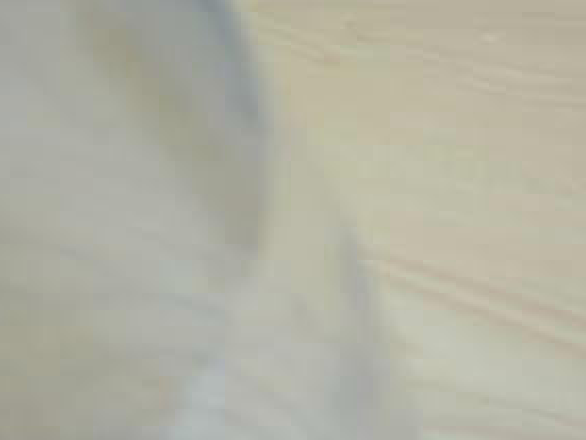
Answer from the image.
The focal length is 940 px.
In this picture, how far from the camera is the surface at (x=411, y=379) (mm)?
About 259 millimeters
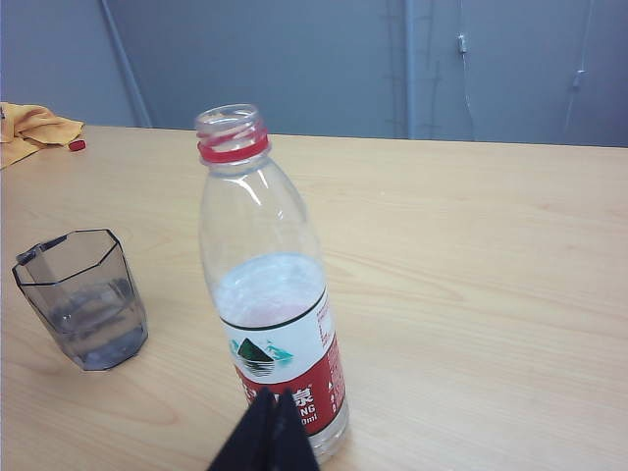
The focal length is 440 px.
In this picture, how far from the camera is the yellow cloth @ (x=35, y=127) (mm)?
About 992 millimeters
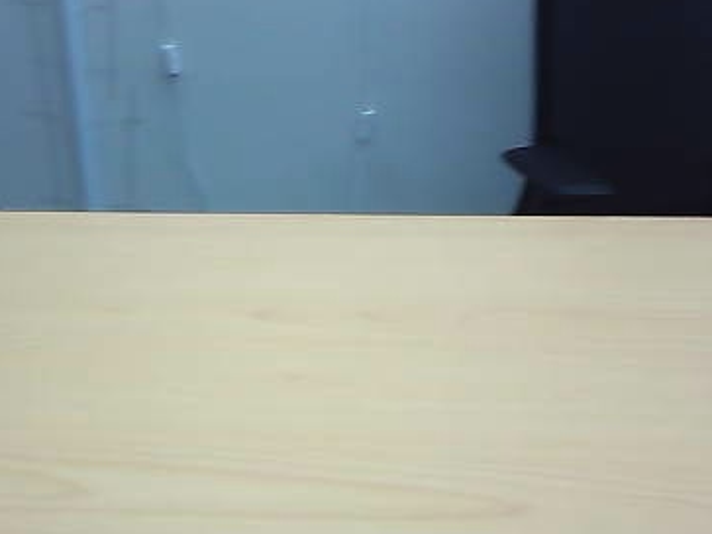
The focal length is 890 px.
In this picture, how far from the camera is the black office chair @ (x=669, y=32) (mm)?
About 1476 millimeters
